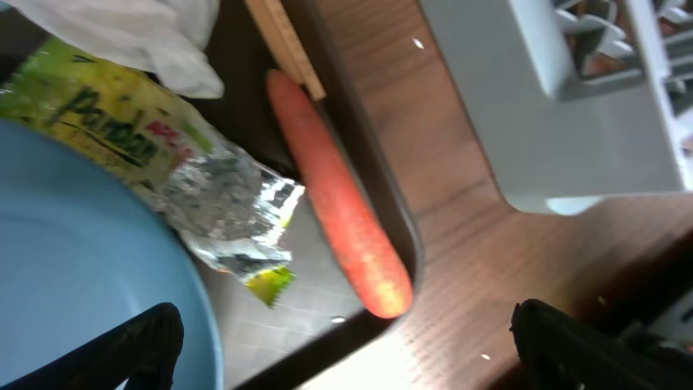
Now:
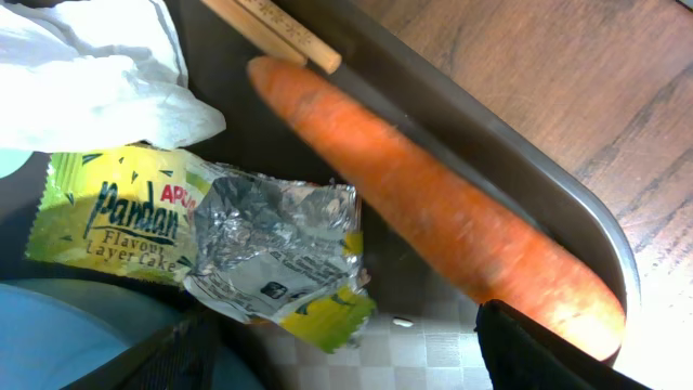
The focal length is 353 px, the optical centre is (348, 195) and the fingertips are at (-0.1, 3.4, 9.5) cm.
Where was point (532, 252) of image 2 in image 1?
[386, 250]
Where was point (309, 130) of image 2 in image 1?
[297, 137]
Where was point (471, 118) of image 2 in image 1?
[382, 168]
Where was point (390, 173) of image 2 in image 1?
[333, 183]
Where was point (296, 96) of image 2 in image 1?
[298, 113]
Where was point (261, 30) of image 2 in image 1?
[283, 51]
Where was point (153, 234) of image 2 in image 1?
[123, 151]
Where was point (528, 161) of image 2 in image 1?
[396, 202]
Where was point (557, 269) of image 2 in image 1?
[394, 262]
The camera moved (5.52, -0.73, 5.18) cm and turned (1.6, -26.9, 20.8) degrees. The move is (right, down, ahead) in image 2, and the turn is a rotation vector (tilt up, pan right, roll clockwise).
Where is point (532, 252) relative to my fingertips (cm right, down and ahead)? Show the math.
Match in image 1: (386, 250)
Lens distortion: small
Corrected for the turn = (386, 250) rotated by (-1.6, 26.9, -20.8) degrees = (599, 217)
Shift in x = 599 - 532 = 67 px
Pixels from centre = 599 - 348 = 251 px
Depth = (focal length * move right - pixels from centre * move ahead) / shift = (353 * 5.52 - 251 * 5.18) / 67 = (1948.56 - 1300.18) / 67 = 648.38 / 67 = 9.7 cm
Right of the camera = (x - centre x) * depth / focal length = (532 - 348) * 9.7 / 353 = 5.1 cm
Down from the camera = (y - centre y) * depth / focal length = (252 - 195) * 9.7 / 353 = 1.6 cm
Offset = (right, down, depth) - fingertips = (5.1, 1.6, 9.7) - (-0.1, 3.4, 9.5) = (5.2, -1.8, 0.2) cm
If I closed now, would that point be between the fingertips? no
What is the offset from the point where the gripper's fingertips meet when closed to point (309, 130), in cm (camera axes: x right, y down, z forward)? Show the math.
Match in image 1: (297, 137)
Lens distortion: small
Corrected for the turn = (297, 137) rotated by (-1.6, 26.9, -20.8) degrees = (447, 137)
Shift in x = 447 - 309 = 138 px
Pixels from centre = 447 - 348 = 99 px
Depth = (focal length * move right - pixels from centre * move ahead) / shift = (353 * 5.52 - 99 * 5.18) / 138 = (1948.56 - 512.82) / 138 = 1435.74 / 138 = 10.4 cm
Right of the camera = (x - centre x) * depth / focal length = (309 - 348) * 10.4 / 353 = -1.1 cm
Down from the camera = (y - centre y) * depth / focal length = (130 - 195) * 10.4 / 353 = -1.9 cm
Offset = (right, down, depth) - fingertips = (-1.1, -1.9, 10.4) - (-0.1, 3.4, 9.5) = (-1.0, -5.3, 0.9) cm
If I closed now, would that point be between the fingertips? no
